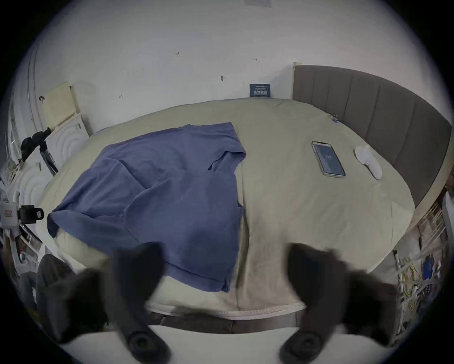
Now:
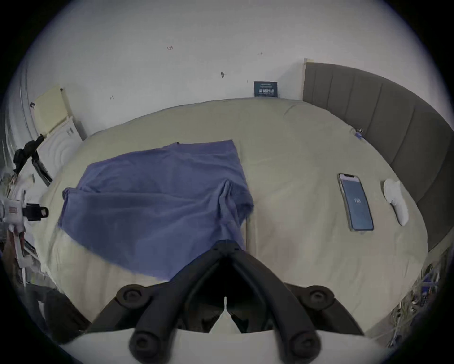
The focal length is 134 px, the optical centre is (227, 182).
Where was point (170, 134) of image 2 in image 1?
[179, 122]
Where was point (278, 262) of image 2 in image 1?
[266, 185]
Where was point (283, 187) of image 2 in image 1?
[267, 147]
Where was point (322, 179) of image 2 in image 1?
[298, 144]
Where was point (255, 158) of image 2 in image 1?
[247, 133]
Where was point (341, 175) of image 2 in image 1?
[314, 142]
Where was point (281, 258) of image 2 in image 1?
[267, 183]
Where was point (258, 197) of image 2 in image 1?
[249, 152]
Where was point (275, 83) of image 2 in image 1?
[268, 85]
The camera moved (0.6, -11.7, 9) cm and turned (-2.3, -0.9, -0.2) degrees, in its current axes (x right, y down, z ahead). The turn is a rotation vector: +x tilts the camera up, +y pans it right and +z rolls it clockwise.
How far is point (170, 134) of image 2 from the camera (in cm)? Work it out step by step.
Same point in image 1: (179, 122)
Lens distortion: too large to triangulate
Depth ≈ 45.8 cm
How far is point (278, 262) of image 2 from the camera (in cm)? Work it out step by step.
Same point in image 1: (266, 185)
Lens distortion: too large to triangulate
Depth ≈ 16.0 cm
